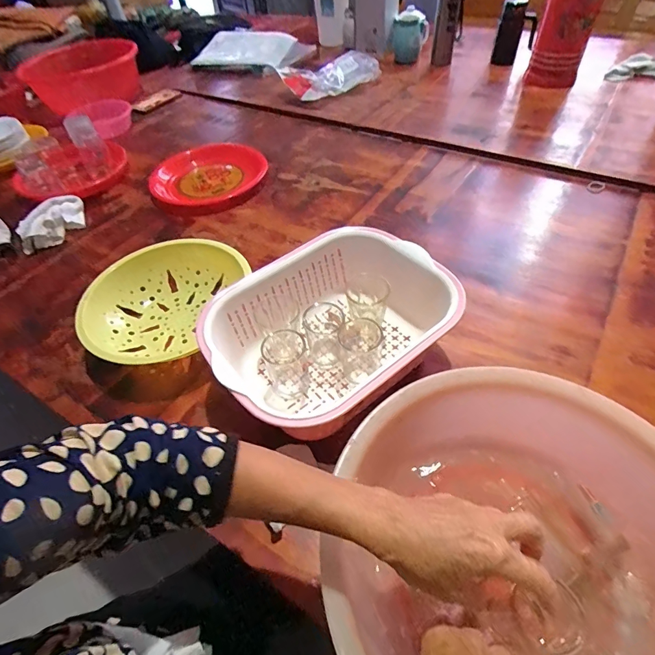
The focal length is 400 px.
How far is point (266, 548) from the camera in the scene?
16.79 inches

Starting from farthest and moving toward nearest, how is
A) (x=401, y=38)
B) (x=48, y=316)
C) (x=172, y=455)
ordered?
(x=401, y=38) > (x=48, y=316) > (x=172, y=455)

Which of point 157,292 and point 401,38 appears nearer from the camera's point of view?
point 157,292

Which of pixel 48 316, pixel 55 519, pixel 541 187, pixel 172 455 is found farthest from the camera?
pixel 541 187

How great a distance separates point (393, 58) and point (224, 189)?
2.889ft

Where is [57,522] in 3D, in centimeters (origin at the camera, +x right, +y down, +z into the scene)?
(-15.2, 10.9, 22.3)

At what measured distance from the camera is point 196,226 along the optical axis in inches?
32.11

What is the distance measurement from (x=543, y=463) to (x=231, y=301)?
1.369ft

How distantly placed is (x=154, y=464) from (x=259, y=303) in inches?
11.68

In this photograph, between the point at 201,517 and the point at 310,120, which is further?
the point at 310,120

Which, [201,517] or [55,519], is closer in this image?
[55,519]

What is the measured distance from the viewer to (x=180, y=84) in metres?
1.353

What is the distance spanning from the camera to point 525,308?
0.605m

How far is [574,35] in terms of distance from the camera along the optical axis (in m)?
1.019

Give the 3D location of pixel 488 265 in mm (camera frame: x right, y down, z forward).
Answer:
(278, -107, 686)

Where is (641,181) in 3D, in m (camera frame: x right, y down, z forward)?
(0.614, -0.285, 0.776)

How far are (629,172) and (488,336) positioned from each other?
0.542 meters

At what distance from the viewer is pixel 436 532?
276mm

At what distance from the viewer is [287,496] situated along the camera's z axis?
10.81 inches

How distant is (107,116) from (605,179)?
1295mm

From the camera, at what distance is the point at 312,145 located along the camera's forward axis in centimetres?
104.2

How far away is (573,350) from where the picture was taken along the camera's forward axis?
1.800ft

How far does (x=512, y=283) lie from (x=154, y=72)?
4.987 ft
